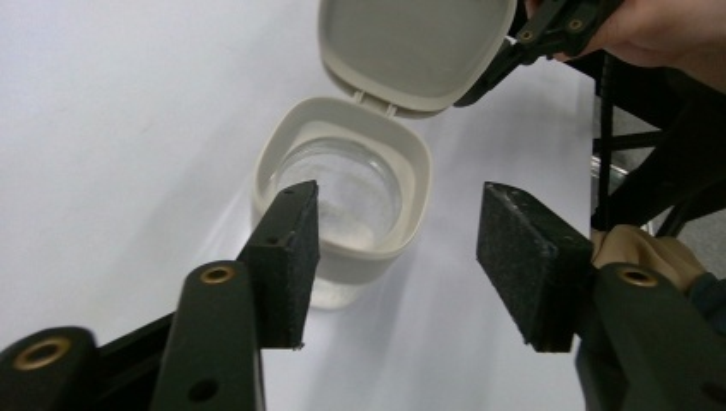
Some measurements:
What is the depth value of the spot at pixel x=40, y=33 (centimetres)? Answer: 27.4 centimetres
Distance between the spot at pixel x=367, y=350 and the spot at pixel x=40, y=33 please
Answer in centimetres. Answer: 32.8 centimetres
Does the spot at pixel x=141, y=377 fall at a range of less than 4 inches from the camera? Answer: yes
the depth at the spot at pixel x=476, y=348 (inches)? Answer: 9.6 inches
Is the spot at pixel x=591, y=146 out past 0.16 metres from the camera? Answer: yes
